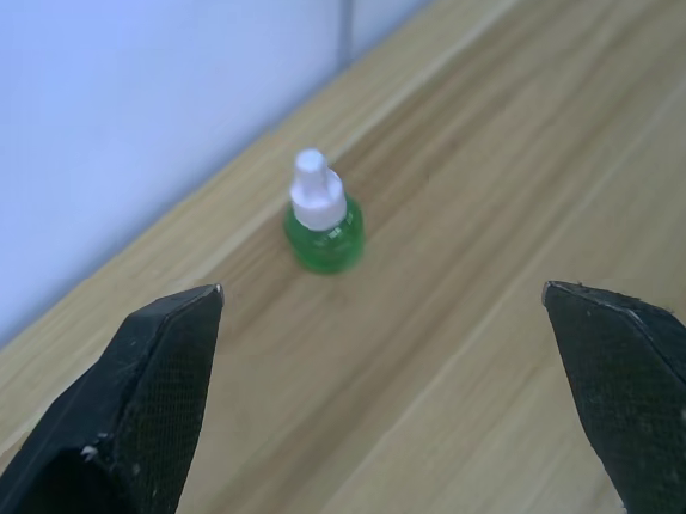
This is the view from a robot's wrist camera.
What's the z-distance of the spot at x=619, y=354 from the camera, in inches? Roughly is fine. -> 3 inches
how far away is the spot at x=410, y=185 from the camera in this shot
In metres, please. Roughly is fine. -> 0.35 metres
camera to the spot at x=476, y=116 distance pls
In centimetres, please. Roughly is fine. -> 38 centimetres
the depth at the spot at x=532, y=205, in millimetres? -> 340 millimetres
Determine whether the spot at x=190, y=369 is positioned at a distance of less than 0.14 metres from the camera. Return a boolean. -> true
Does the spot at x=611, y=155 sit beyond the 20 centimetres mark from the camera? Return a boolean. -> true
